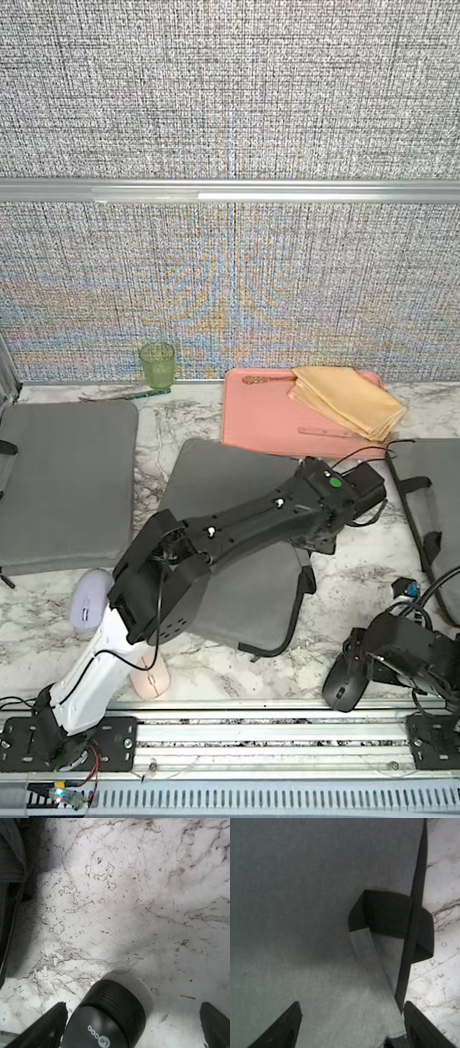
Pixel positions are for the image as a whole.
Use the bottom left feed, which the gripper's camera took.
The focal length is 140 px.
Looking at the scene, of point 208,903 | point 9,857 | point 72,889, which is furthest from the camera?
point 72,889

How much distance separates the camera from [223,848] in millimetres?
95

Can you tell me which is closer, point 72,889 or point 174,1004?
point 174,1004

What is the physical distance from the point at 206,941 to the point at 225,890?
0.126 ft

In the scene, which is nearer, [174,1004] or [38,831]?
[174,1004]

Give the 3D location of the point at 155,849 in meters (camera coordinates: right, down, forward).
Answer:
(0.035, -0.066, 0.116)

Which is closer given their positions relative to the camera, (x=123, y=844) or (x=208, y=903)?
(x=208, y=903)

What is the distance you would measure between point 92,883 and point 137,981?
0.317 feet

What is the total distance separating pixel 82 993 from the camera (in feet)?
0.50

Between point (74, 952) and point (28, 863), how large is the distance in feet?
0.27

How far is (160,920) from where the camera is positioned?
11.6 cm

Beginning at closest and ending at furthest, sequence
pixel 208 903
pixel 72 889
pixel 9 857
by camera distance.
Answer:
pixel 208 903
pixel 9 857
pixel 72 889

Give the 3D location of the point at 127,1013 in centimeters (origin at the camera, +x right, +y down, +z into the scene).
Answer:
(1.1, 6.0, 11.1)

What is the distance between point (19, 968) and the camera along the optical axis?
7.45 inches

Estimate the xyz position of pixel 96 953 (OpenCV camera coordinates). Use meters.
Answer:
(-0.017, 0.019, 0.143)

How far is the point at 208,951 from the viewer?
10.0 cm

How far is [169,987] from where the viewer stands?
11.4cm

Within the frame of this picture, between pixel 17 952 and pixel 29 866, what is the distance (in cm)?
10.3

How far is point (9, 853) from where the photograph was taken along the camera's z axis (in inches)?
4.91

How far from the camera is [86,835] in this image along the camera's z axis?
0.468 ft

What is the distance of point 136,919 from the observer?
12.4cm

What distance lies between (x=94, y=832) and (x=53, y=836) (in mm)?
49

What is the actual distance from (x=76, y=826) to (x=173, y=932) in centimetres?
13.4
